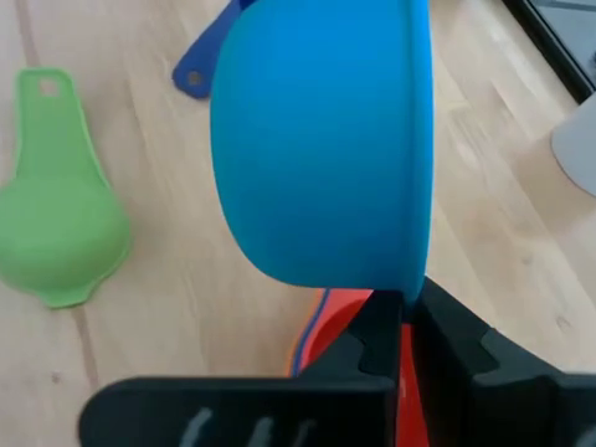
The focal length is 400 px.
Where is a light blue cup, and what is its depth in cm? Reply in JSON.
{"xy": [323, 91], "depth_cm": 7.8}
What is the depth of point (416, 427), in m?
0.185
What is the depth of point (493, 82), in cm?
40.7
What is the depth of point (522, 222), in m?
0.328
